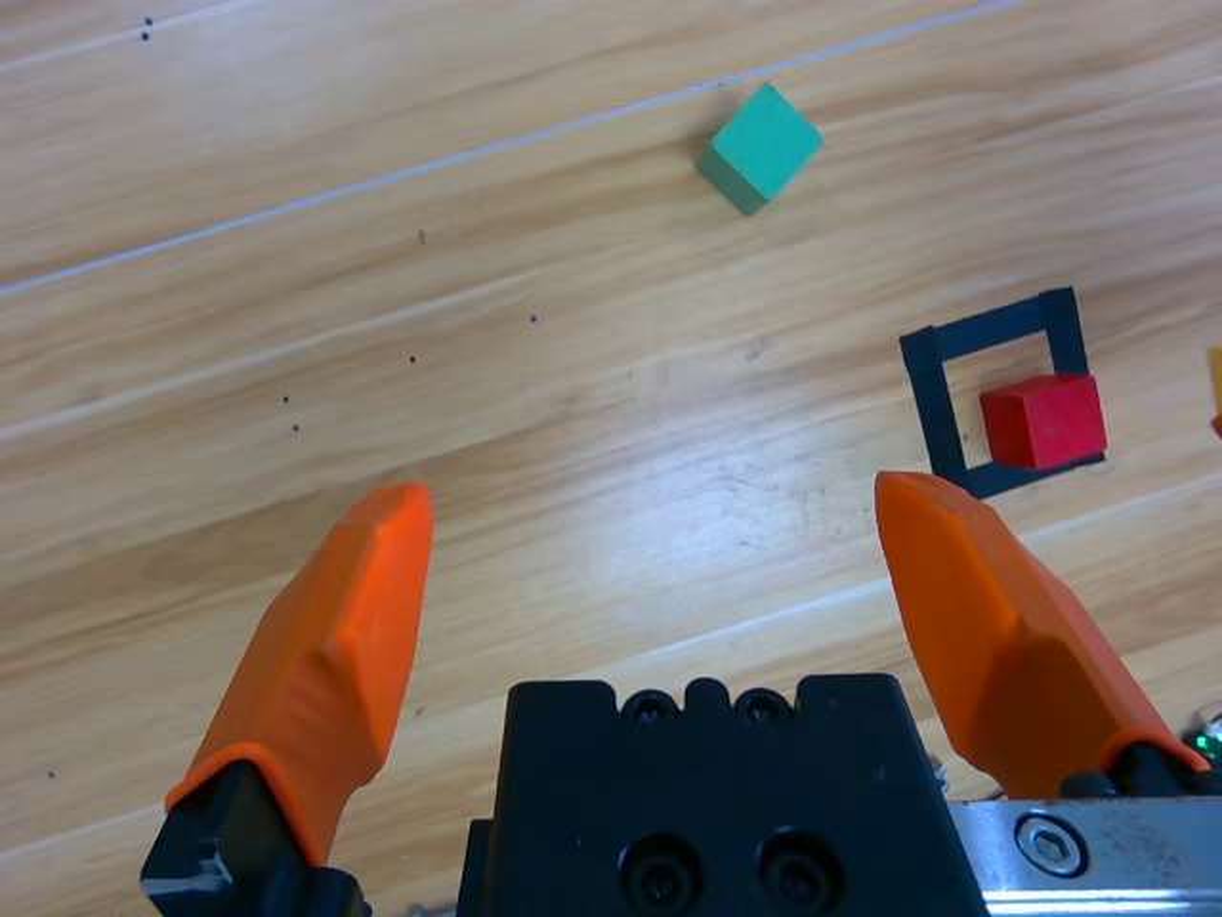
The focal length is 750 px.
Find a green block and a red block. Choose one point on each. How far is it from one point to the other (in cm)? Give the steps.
Green block: at (770, 138), depth ≈ 35.3 cm
Red block: at (1045, 419), depth ≈ 37.8 cm
Gap in the image plane ≈ 19.6 cm
Depth gap = 37.8 - 35.3 = 2.5 cm
Distance = √(gap in the image plane² + depth gap²) = √(19.6² + 2.5²) = 19.8 cm
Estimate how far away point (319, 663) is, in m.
0.093
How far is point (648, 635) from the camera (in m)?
0.422
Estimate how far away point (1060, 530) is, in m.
0.430
